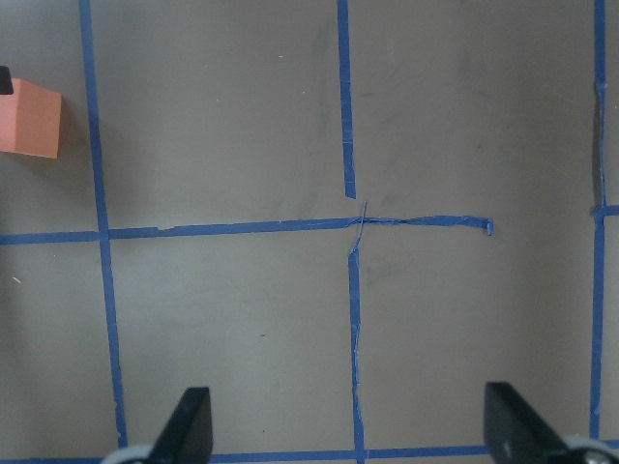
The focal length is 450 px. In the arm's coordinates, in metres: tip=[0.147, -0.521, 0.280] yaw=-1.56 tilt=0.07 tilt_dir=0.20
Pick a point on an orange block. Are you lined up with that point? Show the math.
Orange block: pixel (29, 111)
Spot straight below the gripper: (330, 283)
Error right in the picture ≈ -0.259 m
Error up in the picture ≈ 0.163 m
Picture right, in the arm's axes = (cos(yaw), sin(yaw)) = (cos(-1.56), sin(-1.56)) = (0.011, -1.000)
Picture up, in the arm's axes = (-sin(yaw), cos(yaw)) = (1.000, 0.011)
Move = error right * picture right + error up * picture up = -0.259 * (0.011, -1.000) + 0.163 * (1.000, 0.011) = (0.160, 0.261) m
Goal = tip + move = (0.147, -0.521) + (0.160, 0.261) = (0.307, -0.260) m
Length of the move = sqrt(0.160^2 + 0.261^2) = 0.306 m
Lined up (within 0.02 m)? 0.306 >= 0.02, so no
